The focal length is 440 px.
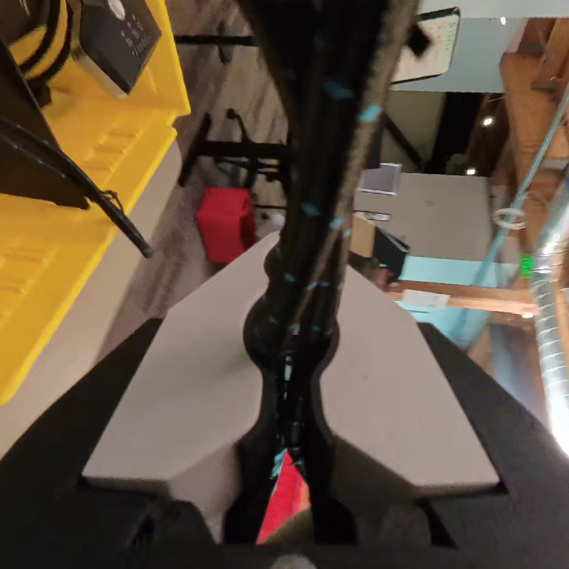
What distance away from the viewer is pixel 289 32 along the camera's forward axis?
0.048 metres

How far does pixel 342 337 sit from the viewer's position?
3.56 inches

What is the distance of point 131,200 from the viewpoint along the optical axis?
0.305 meters

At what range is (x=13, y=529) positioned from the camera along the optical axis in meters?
0.059

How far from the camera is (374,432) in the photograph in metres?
0.071

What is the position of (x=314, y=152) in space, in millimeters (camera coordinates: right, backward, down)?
(4, -55, -17)

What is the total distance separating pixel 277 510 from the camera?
137.6 cm

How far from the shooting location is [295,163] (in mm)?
58

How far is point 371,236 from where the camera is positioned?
100.20 inches

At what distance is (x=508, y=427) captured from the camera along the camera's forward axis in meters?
0.072
